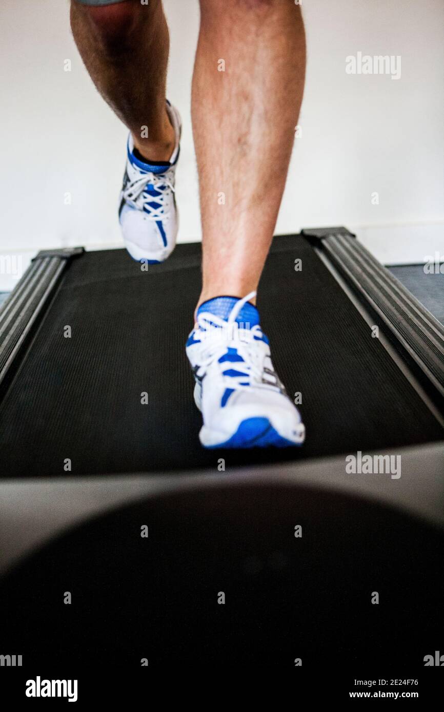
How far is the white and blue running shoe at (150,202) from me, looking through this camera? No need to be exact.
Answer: 118 centimetres
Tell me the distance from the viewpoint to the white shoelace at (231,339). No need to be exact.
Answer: 80 centimetres
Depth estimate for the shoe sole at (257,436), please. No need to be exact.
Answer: 73 centimetres
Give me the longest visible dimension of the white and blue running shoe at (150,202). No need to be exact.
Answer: 27 centimetres
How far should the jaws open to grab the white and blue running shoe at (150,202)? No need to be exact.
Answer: 9 centimetres
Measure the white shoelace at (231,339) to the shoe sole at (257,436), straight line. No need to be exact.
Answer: 13 centimetres
